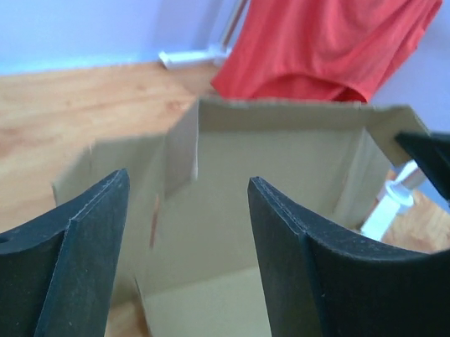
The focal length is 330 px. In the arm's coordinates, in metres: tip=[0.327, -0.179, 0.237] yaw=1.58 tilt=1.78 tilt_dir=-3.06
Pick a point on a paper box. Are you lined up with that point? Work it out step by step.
Paper box: at (189, 261)
Going straight down, the gripper lands: below the picture
Error right in the picture ≈ 0.061 m
Error up in the picture ≈ 0.084 m
Picture right, in the arm's axes = (cos(yaw), sin(yaw)) = (cos(1.58), sin(1.58)) = (-0.009, 1.000)
Picture up, in the arm's axes = (-sin(yaw), cos(yaw)) = (-1.000, -0.009)
Move = error right * picture right + error up * picture up = 0.061 * (-0.009, 1.000) + 0.084 * (-1.000, -0.009) = (-0.085, 0.060) m
New position = tip + move = (0.327, -0.179) + (-0.085, 0.060) = (0.242, -0.119) m
Length of the move = sqrt((-0.085)^2 + 0.060^2) = 0.104 m
Lined up (within 0.02 m)? 0.104 >= 0.02, so no
